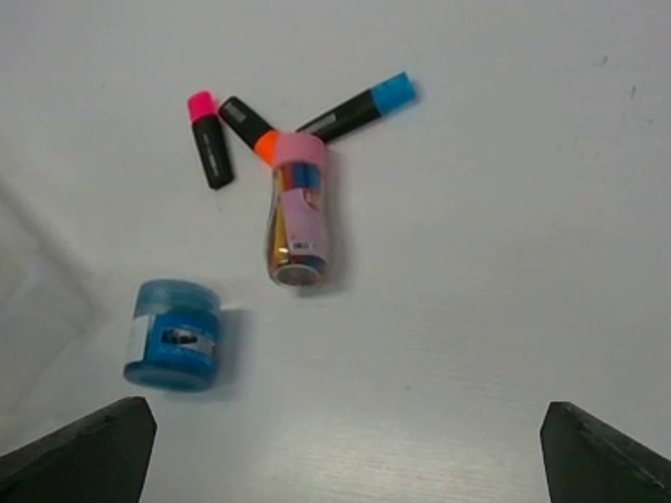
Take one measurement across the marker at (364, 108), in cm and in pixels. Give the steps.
Actual size ≈ 9.1 cm
Endpoints: (313, 134), (413, 84)
Size in pixels = sqrt((413 - 313)^2 + (134 - 84)^2) = 112 px
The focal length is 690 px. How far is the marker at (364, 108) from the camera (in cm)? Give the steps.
Distance from the camera = focal length * actual size / size in pixels = 690 * 9.1 / 112 = 56.1 cm
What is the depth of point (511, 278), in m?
0.47
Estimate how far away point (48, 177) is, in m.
0.70
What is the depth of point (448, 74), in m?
0.56
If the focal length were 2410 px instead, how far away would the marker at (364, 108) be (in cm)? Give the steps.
Distance from the camera = focal length * actual size / size in pixels = 2410 * 9.1 / 112 = 195.8 cm
